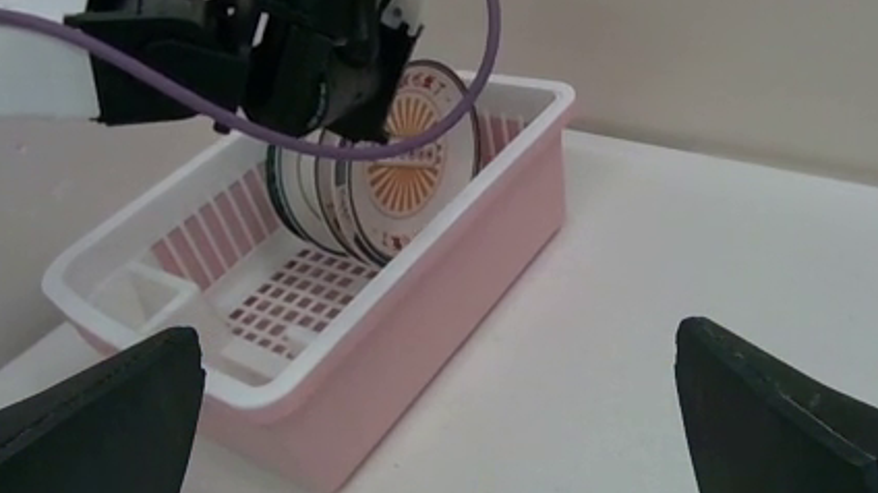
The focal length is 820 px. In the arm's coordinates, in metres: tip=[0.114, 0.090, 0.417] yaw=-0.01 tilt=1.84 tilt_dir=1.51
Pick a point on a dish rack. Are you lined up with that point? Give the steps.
Dish rack: pixel (322, 342)
Where the gripper would land if lowered vertically: below the picture
Error right in the picture: about -0.144 m
Error up in the picture: about 0.297 m
Picture right, in the arm's axes = (cos(yaw), sin(yaw)) = (cos(-0.01), sin(-0.01)) = (1.000, -0.010)
Picture up, in the arm's axes = (-sin(yaw), cos(yaw)) = (0.010, 1.000)
Move = error right * picture right + error up * picture up = -0.144 * (1.000, -0.010) + 0.297 * (0.010, 1.000) = (-0.141, 0.298) m
New position = tip + move = (0.114, 0.090) + (-0.141, 0.298) = (-0.027, 0.388) m
Distance to move = sqrt((-0.141)^2 + 0.298^2) = 0.330 m
Lined up (within 0.02 m)? 0.330 >= 0.02, so no
